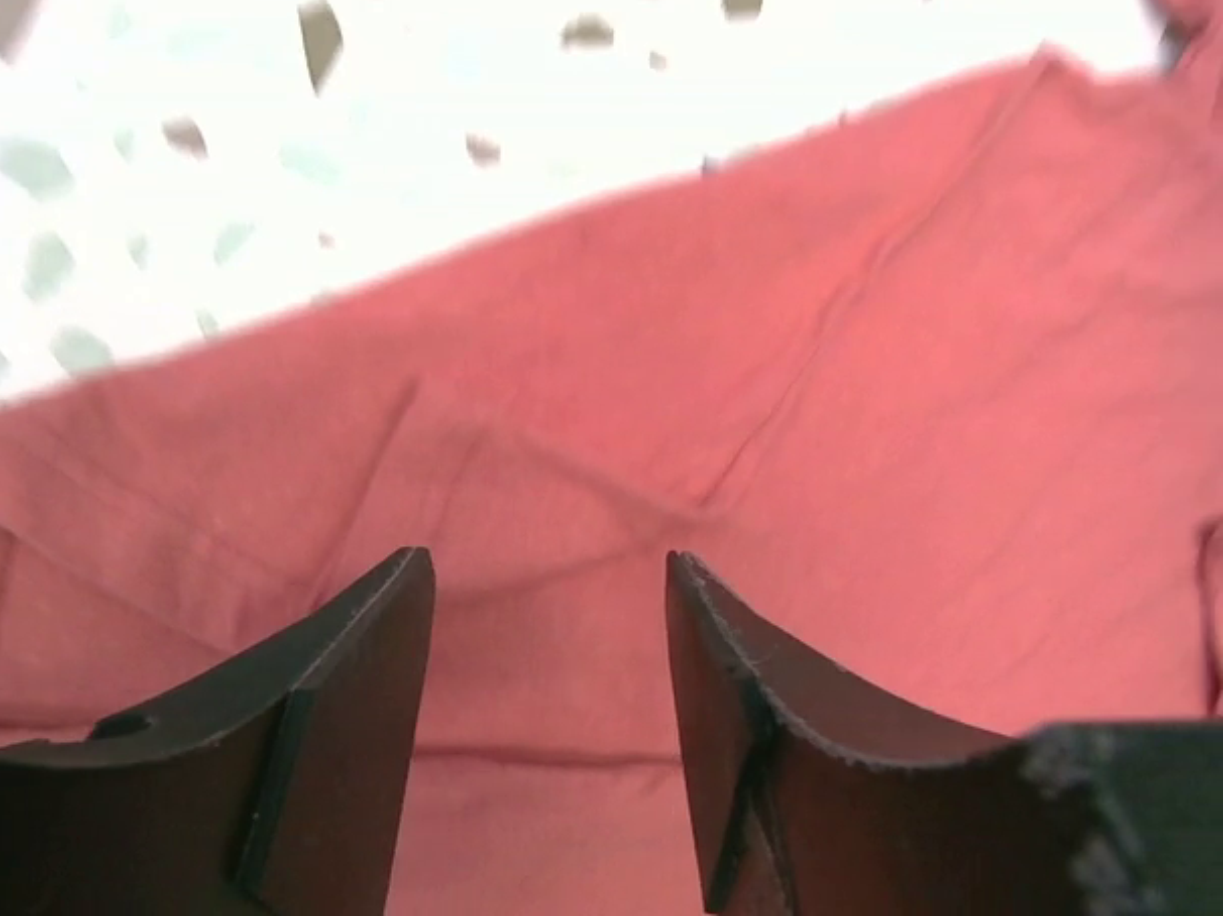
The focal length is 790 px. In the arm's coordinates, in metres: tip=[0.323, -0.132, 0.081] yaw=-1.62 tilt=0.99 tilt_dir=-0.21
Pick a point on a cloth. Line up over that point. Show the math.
Cloth: at (194, 144)
Going straight down, the gripper lands at: (494, 558)
Offset right in the image ≈ -0.082 m
Offset up in the image ≈ 0.108 m
Image right, in the arm's axes = (cos(yaw), sin(yaw)) = (cos(-1.62), sin(-1.62)) = (-0.049, -0.999)
Image up, in the arm's axes = (-sin(yaw), cos(yaw)) = (0.999, -0.049)
Move = offset right × image right + offset up × image up = -0.082 × (-0.049, -0.999) + 0.108 × (0.999, -0.049) = (0.112, 0.077) m
Target = tip + move = (0.323, -0.132) + (0.112, 0.077) = (0.435, -0.055) m
Distance to move = √(0.112² + 0.077²) = 0.136 m
Lined up already (within 0.02 m)? 0.136 ≥ 0.02, so no
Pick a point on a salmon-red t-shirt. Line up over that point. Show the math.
Salmon-red t-shirt: at (888, 366)
Going straight down, the gripper lands at: (494, 558)
Offset right in the image ≈ 0.128 m
Offset up in the image ≈ 0.062 m
Image right, in the arm's axes = (cos(yaw), sin(yaw)) = (cos(-1.62), sin(-1.62)) = (-0.049, -0.999)
Image up, in the arm's axes = (-sin(yaw), cos(yaw)) = (0.999, -0.049)
Move = offset right × image right + offset up × image up = 0.128 × (-0.049, -0.999) + 0.062 × (0.999, -0.049) = (0.056, -0.131) m
Target = tip + move = (0.323, -0.132) + (0.056, -0.131) = (0.379, -0.263) m
Distance to move = √(0.056² + (-0.131)²) = 0.142 m
Lined up already (within 0.02 m)? 0.142 ≥ 0.02, so no
